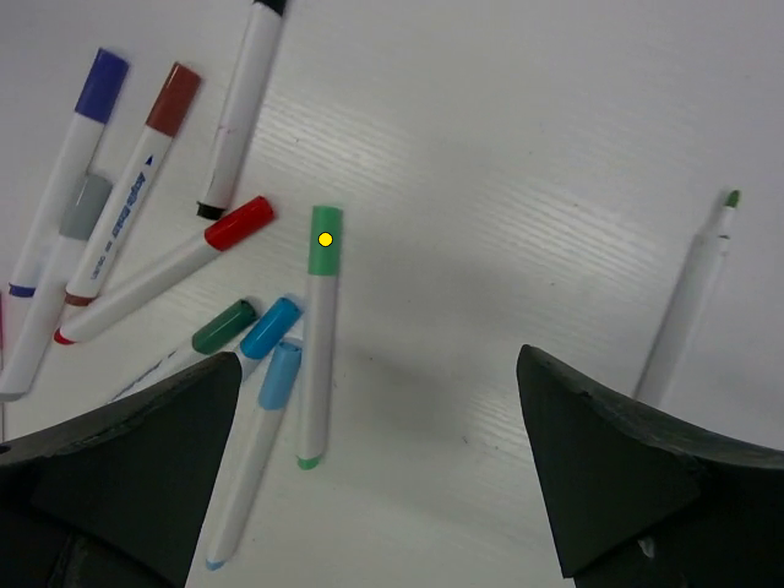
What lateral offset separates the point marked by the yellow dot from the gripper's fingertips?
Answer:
Should be 2.5 centimeters left.
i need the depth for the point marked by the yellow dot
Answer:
The depth is 21.3 centimeters.
